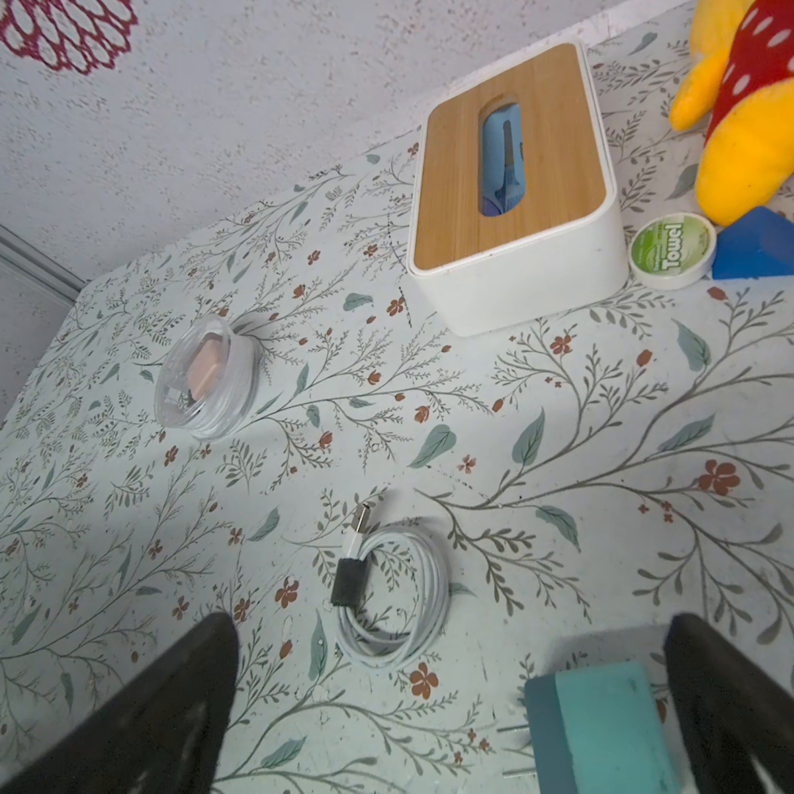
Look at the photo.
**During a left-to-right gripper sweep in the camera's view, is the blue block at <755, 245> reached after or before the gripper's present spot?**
after

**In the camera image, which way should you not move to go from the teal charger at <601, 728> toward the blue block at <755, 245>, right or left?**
left

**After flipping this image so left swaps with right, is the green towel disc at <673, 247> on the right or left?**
left

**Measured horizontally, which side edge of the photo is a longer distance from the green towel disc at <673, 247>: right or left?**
left

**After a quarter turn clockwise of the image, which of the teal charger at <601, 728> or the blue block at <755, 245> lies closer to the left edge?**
the teal charger

